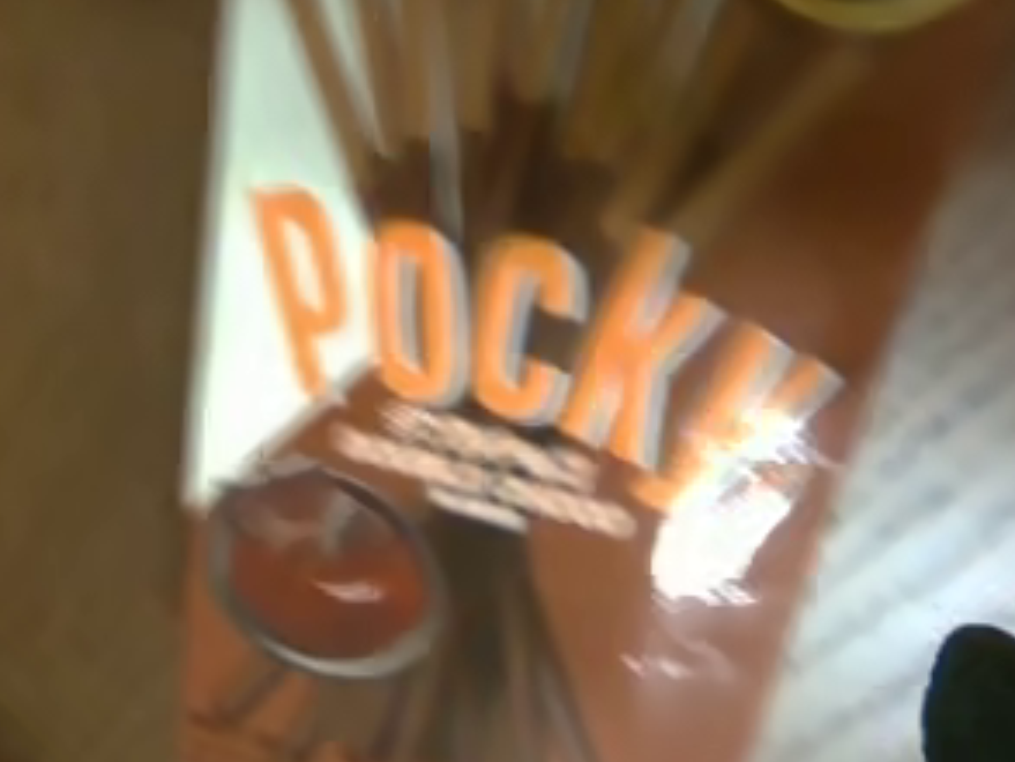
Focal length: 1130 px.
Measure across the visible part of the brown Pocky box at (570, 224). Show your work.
Physical size ~ 7.5 cm
Edges: (221, 109), (889, 330)
Size in the image = sqrt((889 - 221)**2 + (330 - 109)**2) = 704 px
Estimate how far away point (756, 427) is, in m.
0.12
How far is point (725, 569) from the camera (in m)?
0.13
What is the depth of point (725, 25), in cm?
10.8
